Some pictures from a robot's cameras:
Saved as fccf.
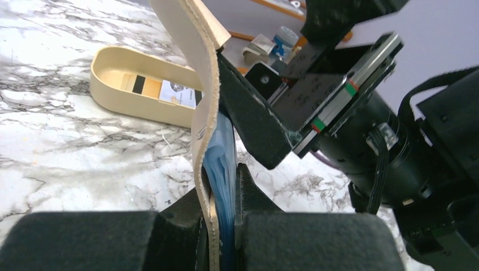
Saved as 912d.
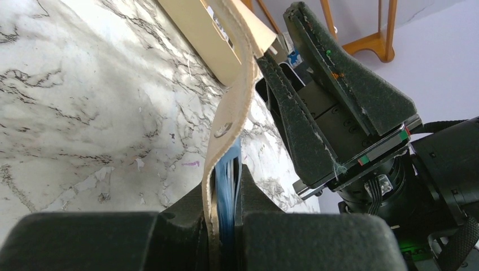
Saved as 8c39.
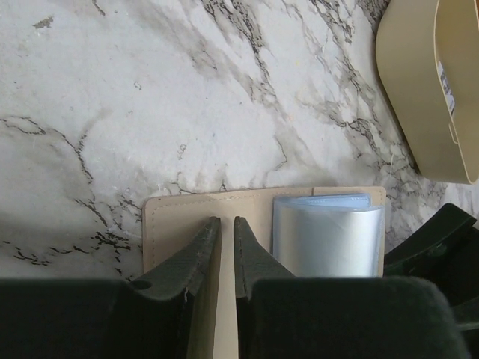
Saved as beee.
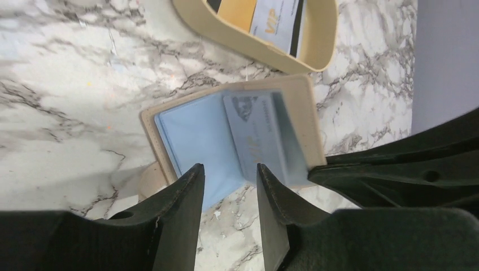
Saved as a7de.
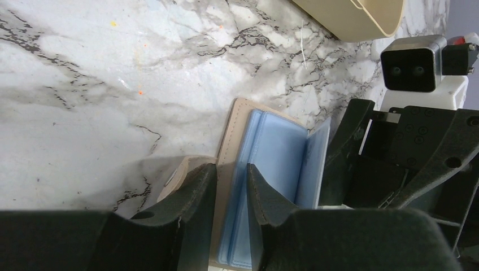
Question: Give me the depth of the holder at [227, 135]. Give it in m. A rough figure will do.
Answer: 0.16 metres

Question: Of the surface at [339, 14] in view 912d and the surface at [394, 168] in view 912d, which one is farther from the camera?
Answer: the surface at [339, 14] in view 912d

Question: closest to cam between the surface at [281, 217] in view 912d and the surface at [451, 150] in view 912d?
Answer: the surface at [281, 217] in view 912d

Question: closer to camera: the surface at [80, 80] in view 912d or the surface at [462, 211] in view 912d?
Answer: the surface at [80, 80] in view 912d

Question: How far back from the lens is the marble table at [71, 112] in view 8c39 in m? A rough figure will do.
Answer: 0.11 metres

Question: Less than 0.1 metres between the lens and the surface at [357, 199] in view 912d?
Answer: nope

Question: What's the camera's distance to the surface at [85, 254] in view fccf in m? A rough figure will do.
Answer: 0.03 metres

